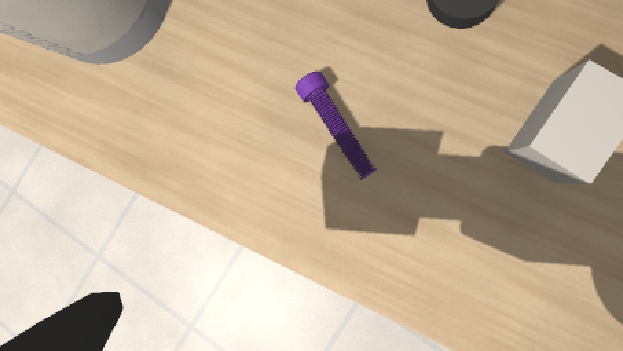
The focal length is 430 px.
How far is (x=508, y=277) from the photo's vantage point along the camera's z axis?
161 mm

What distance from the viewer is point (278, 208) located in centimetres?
17.8

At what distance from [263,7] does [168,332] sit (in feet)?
0.473

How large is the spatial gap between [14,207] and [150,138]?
0.246ft

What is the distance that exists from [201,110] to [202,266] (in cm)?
6.6

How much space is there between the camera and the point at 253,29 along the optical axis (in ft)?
0.590

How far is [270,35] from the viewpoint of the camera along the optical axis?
0.178 m

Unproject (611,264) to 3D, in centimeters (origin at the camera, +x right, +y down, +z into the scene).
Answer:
(11.0, 3.3, 15.4)

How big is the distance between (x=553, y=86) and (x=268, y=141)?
0.111 m

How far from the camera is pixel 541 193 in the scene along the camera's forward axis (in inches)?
6.23

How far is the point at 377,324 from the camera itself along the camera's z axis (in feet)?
0.568

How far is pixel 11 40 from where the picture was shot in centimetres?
20.2

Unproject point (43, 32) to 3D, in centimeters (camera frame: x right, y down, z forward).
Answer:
(-9.4, -5.0, 15.2)

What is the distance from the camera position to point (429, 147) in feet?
0.545
